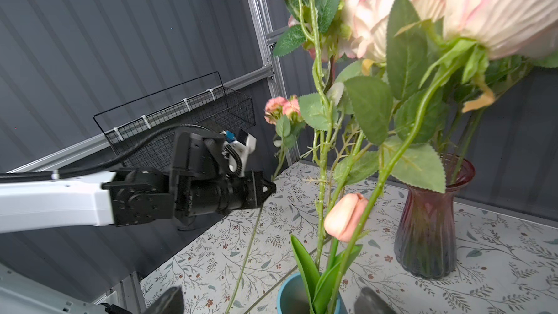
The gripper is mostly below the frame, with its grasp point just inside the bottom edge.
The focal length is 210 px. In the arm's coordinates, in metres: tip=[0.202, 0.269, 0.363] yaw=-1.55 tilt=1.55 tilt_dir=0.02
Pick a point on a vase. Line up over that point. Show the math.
Vase: at (426, 237)
Spot straight below the gripper: below the image
Gap right in the image ≈ 0.212 m
Gap up in the image ≈ 0.220 m
Image right, in the arm's axes = (cos(yaw), sin(yaw)) = (cos(-1.55), sin(-1.55)) = (0.021, -1.000)
Image up, in the arm's axes = (-sin(yaw), cos(yaw)) = (1.000, 0.021)
Move = gap right × image right + gap up × image up = 0.212 × (0.021, -1.000) + 0.220 × (1.000, 0.021) = (0.224, -0.207) m
Goal = tip + move = (0.202, 0.269) + (0.224, -0.207) = (0.426, 0.062) m
Distance to move = √(0.224² + (-0.207)²) = 0.305 m
Lined up before moving (within 0.02 m)? 0.305 ≥ 0.02, so no
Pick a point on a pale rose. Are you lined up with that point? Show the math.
Pale rose: at (518, 24)
Spot straight below the gripper: below the image
Gap right in the image ≈ 0.147 m
Gap up in the image ≈ 0.069 m
Image right, in the arm's axes = (cos(yaw), sin(yaw)) = (cos(-1.55), sin(-1.55)) = (0.021, -1.000)
Image up, in the arm's axes = (-sin(yaw), cos(yaw)) = (1.000, 0.021)
Move = gap right × image right + gap up × image up = 0.147 × (0.021, -1.000) + 0.069 × (1.000, 0.021) = (0.072, -0.146) m
Goal = tip + move = (0.202, 0.269) + (0.072, -0.146) = (0.274, 0.123) m
Distance to move = √(0.072² + (-0.146)²) = 0.163 m
Lined up (within 0.02 m)? 0.163 ≥ 0.02, so no
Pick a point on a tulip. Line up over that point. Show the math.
Tulip: at (342, 219)
Spot straight below the gripper: below the image
Gap right in the image ≈ 0.054 m
Gap up in the image ≈ 0.098 m
Image right, in the arm's axes = (cos(yaw), sin(yaw)) = (cos(-1.55), sin(-1.55)) = (0.021, -1.000)
Image up, in the arm's axes = (-sin(yaw), cos(yaw)) = (1.000, 0.021)
Move = gap right × image right + gap up × image up = 0.054 × (0.021, -1.000) + 0.098 × (1.000, 0.021) = (0.099, -0.052) m
Goal = tip + move = (0.202, 0.269) + (0.099, -0.052) = (0.301, 0.217) m
Distance to move = √(0.099² + (-0.052)²) = 0.112 m
Lined up before moving (within 0.02 m)? 0.112 ≥ 0.02, so no
